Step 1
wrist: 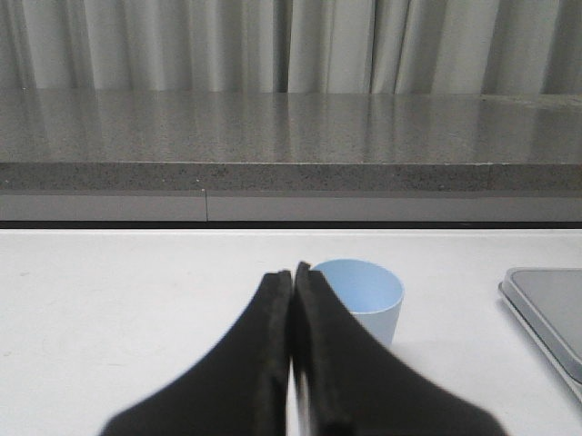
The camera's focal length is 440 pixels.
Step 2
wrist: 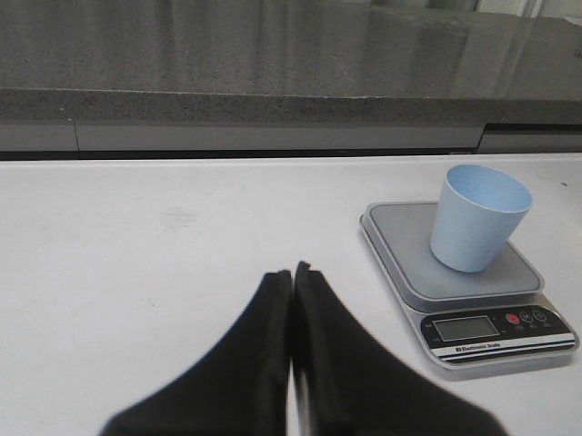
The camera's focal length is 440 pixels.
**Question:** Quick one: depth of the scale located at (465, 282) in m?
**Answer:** 0.417 m

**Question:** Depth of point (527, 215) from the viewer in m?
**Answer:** 0.578 m

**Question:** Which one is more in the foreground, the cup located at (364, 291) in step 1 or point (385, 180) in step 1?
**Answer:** the cup located at (364, 291) in step 1

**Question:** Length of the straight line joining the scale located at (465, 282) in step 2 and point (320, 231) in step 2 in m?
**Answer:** 0.166 m

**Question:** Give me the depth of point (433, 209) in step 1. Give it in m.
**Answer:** 0.624 m

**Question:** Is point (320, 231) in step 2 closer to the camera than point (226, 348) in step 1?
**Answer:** no

